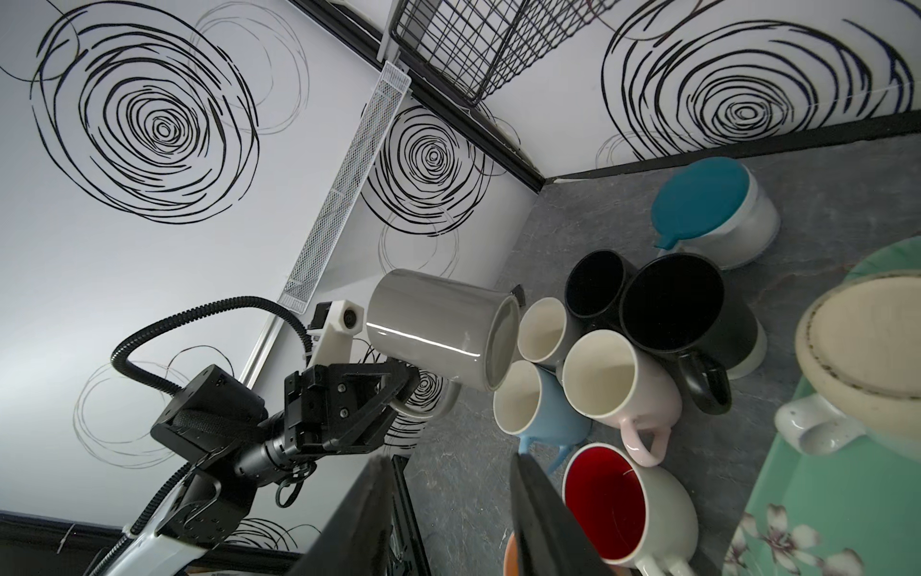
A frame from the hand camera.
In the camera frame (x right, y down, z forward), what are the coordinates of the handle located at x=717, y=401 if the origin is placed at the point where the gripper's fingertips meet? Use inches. 8.8, 1.5, 6.8
